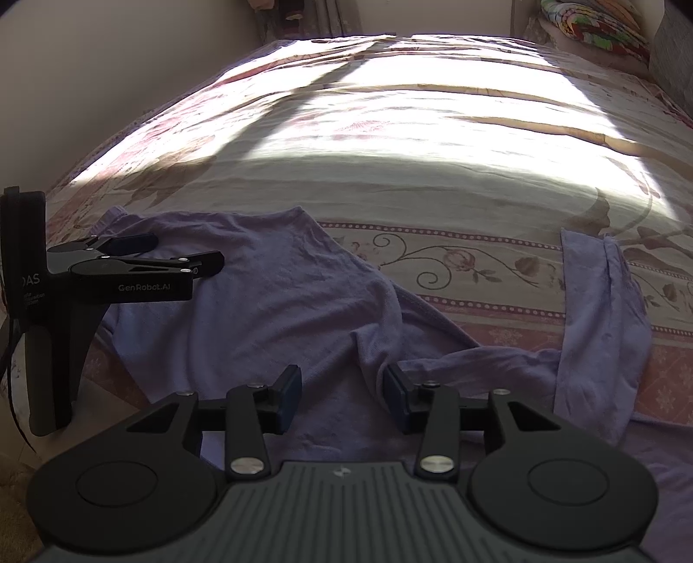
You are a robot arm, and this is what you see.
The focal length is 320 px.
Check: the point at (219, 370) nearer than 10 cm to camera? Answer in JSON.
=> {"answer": false}
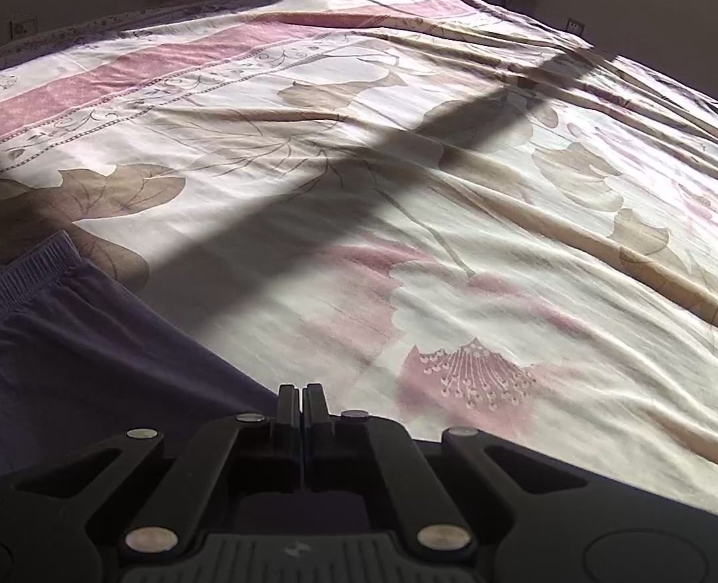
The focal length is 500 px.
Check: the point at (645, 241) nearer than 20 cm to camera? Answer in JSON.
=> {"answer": false}
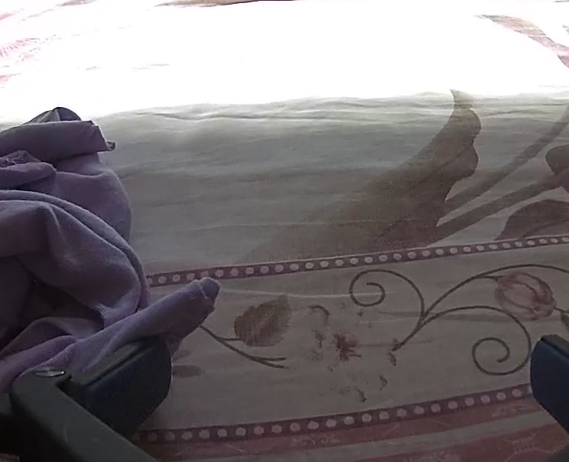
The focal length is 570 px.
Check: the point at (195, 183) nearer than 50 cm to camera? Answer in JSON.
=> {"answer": true}
